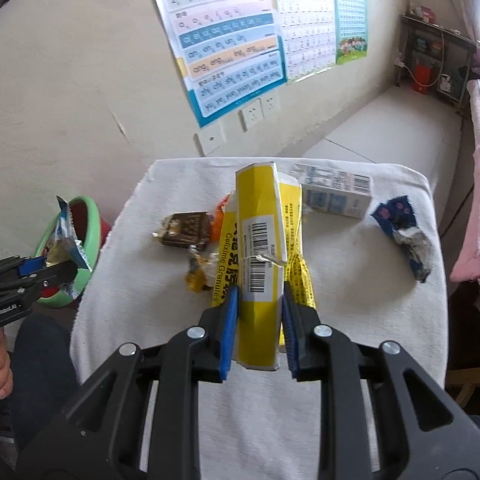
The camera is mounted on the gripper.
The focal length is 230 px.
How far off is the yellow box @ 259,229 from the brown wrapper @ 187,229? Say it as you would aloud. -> Twenty-one centimetres
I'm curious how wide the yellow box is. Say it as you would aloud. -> Two centimetres
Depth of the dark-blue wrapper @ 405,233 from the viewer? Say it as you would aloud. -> Twenty-three centimetres
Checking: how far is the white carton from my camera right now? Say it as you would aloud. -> Twenty-seven centimetres
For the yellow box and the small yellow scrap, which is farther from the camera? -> The small yellow scrap
